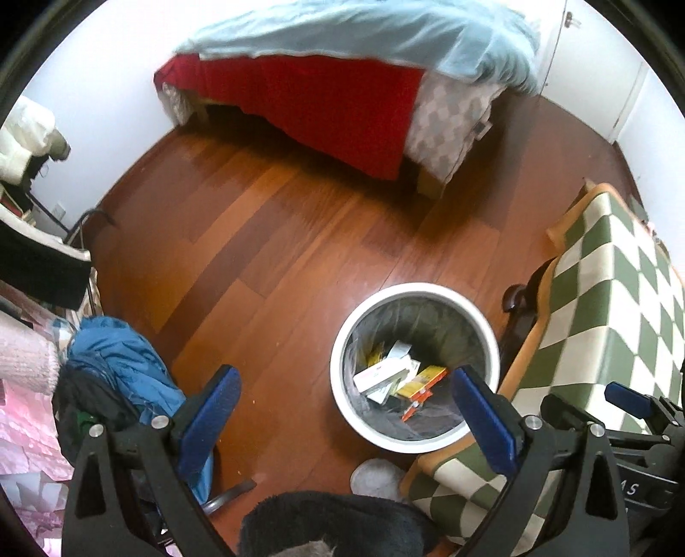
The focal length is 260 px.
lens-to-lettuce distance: No lettuce in this image
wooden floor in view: Yes
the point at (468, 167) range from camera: 0.83m
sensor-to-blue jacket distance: 0.42m
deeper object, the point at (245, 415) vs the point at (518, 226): The point at (518, 226)
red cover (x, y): (326, 99)
